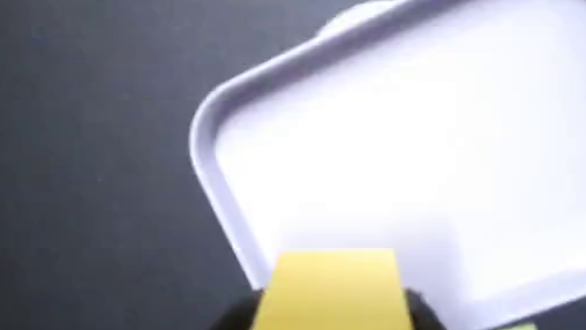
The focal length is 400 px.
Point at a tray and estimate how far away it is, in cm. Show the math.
Pixel: (489, 130)
Edges: (383, 5), (524, 316)
Span in pixels = sqrt((524 - 383)**2 + (316 - 5)**2) = 341 px
Physical span ~ 8.6 cm
Distance from the camera = focal length * physical span / span in pixels = 400 * 8.6 / 341 = 10.1 cm
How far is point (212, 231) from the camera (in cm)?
11.8
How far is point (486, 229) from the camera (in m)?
0.111
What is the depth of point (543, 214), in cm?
10.8
